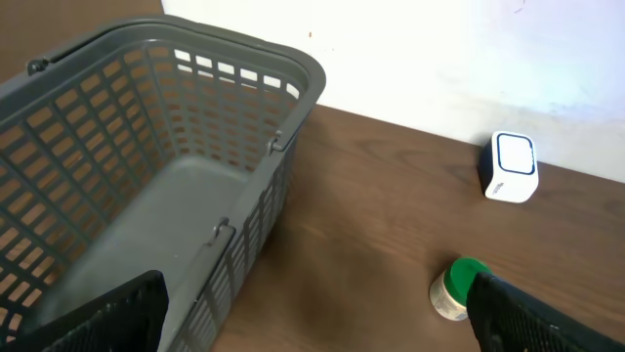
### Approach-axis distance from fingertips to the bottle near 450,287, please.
Approximately 25.7cm

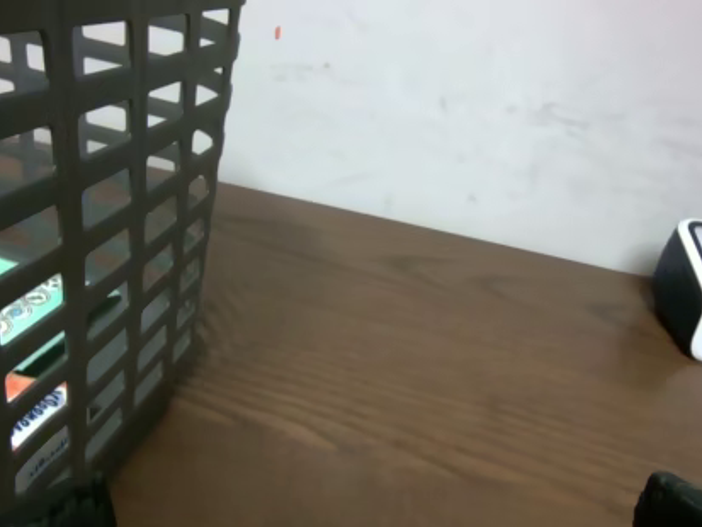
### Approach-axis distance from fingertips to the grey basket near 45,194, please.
Approximately 7.3cm

